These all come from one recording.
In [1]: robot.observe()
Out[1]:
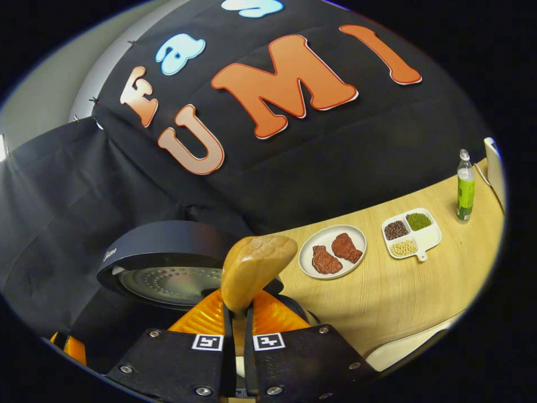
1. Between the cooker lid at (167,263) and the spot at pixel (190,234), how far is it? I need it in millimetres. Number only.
32
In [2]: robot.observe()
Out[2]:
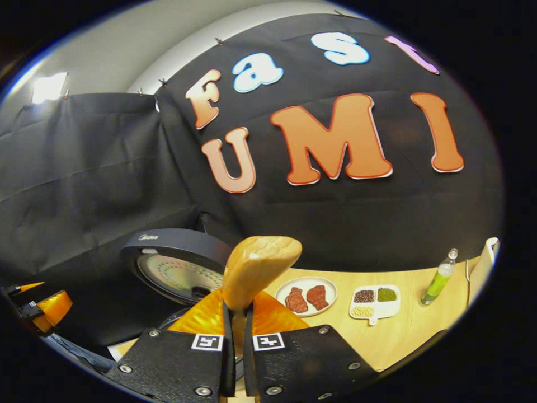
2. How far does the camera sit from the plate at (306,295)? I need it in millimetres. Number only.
513
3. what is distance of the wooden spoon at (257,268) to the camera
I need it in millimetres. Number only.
85
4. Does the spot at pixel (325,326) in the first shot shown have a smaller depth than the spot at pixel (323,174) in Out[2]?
yes
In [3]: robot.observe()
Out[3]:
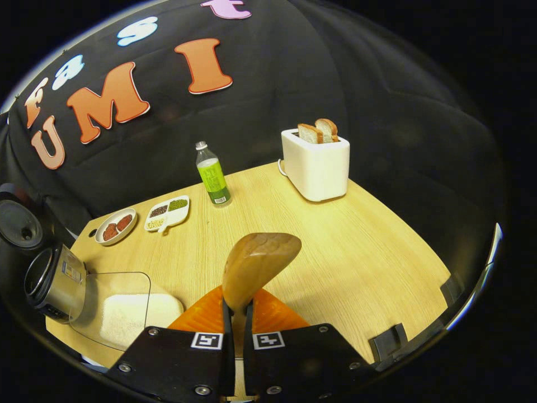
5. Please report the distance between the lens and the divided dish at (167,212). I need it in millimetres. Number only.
503
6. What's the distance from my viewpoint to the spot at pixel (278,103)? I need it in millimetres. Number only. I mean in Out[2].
587
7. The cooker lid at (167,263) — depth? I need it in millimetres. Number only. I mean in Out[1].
115
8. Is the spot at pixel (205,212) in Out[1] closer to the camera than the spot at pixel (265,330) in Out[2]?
no
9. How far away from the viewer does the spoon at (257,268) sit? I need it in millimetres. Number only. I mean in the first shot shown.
85
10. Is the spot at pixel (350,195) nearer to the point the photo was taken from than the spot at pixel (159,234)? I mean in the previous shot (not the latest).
no
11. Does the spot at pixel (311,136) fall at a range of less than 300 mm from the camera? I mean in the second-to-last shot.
no
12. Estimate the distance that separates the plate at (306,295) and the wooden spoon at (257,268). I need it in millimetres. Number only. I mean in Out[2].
546
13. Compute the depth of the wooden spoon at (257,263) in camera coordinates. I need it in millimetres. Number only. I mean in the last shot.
83
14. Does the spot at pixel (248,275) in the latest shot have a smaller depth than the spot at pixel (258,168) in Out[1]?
yes
